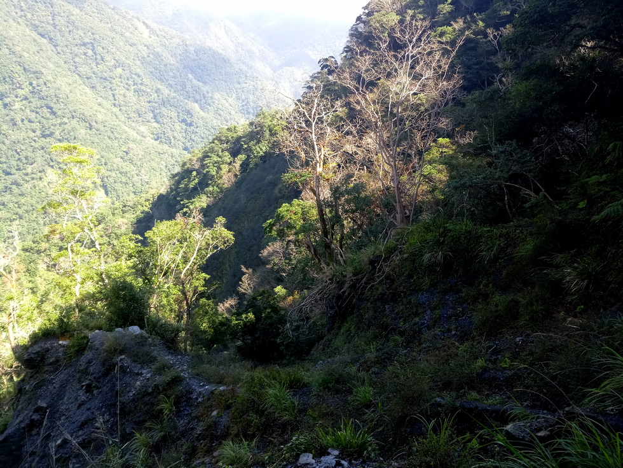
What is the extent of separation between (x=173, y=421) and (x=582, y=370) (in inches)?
214

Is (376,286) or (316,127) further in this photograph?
(316,127)

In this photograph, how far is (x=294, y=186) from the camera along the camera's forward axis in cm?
3312

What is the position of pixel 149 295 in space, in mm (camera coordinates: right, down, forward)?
(-5198, 1961, 11453)

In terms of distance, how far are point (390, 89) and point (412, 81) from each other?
164cm

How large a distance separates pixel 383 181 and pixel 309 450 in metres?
9.99

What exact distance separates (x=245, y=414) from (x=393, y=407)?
2.26 meters

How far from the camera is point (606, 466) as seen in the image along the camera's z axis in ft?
5.98

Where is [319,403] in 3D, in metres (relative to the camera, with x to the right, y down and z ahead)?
(0.10, 2.11, 4.45)

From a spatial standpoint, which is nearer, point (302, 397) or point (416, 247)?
point (302, 397)

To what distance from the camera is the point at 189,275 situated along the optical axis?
20172 millimetres

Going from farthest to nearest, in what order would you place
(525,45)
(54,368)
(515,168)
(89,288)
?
1. (89,288)
2. (525,45)
3. (54,368)
4. (515,168)

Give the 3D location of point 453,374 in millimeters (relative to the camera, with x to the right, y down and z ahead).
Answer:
(1583, 1558, 3971)

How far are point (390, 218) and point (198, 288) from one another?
44.1 feet

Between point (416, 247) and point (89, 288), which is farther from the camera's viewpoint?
point (89, 288)

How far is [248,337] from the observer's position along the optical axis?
10.5 meters

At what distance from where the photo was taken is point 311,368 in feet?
19.7

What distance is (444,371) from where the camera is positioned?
409 cm

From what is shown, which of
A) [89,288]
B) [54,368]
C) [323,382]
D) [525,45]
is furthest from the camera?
[89,288]

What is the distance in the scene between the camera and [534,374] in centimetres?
356

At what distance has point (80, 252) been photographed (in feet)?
61.0

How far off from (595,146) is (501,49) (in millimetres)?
21865

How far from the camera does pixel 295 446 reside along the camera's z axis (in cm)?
347
